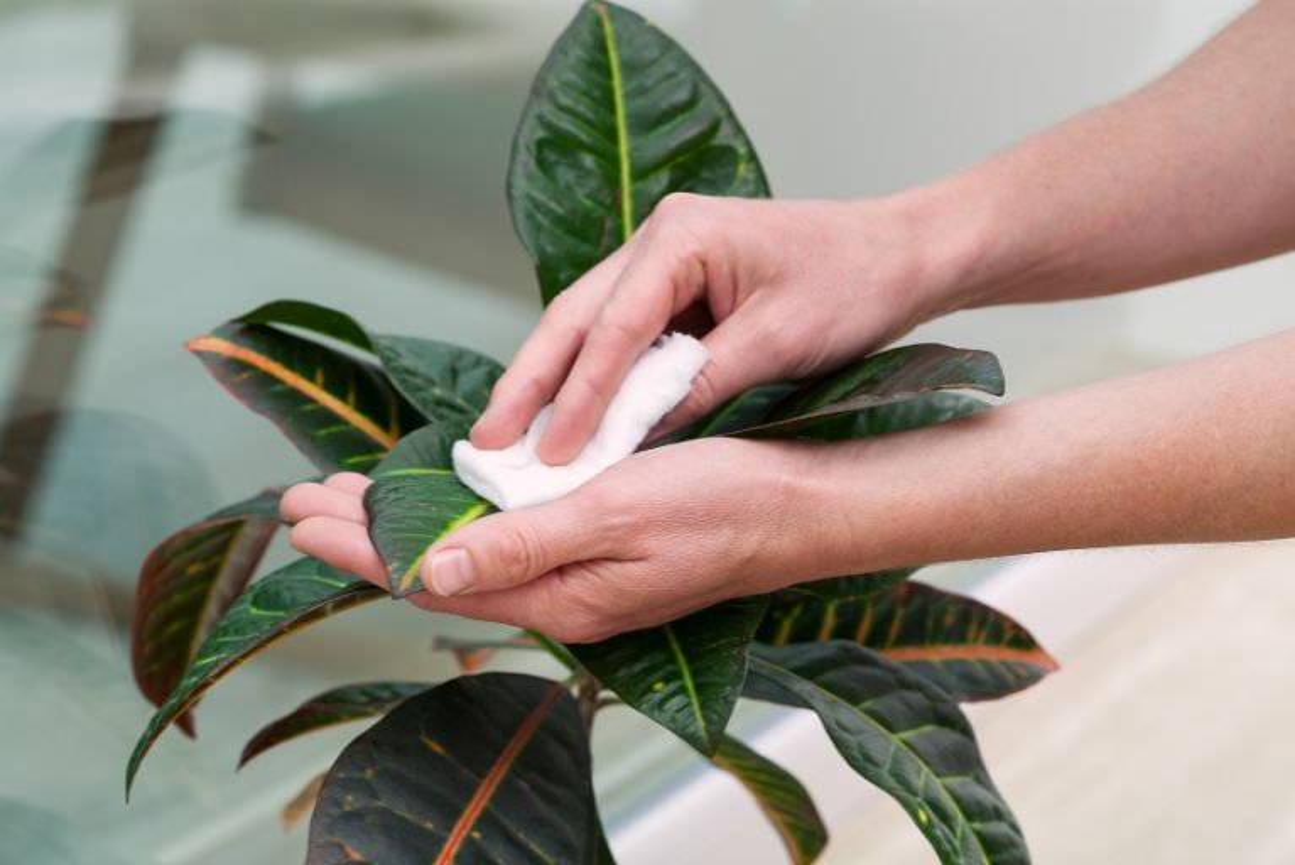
**Question:** What's the camera depth reading for the folded cloth at (608,441), in millimeters? Digits only.
**Answer:** 653

**Question:** Which of point (1138,468) and the large green leaf at (919,637) is at the greater distance from the camera?
**Answer:** large green leaf at (919,637)

**Question:** Measure the straight-line distance from the folded cloth at (608,441) to the large green leaf at (919,637). I need it in millimeters. Digits only.
**Answer:** 153

